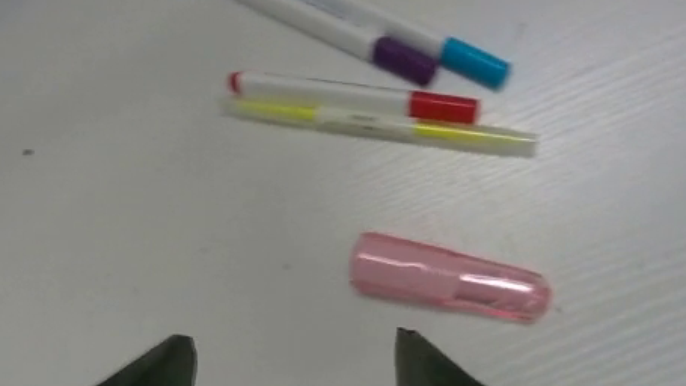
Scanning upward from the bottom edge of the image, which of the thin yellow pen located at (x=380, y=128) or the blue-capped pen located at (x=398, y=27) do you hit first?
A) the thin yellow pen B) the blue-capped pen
A
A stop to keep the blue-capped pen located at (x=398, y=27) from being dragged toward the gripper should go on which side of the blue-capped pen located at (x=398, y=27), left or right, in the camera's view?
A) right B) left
B
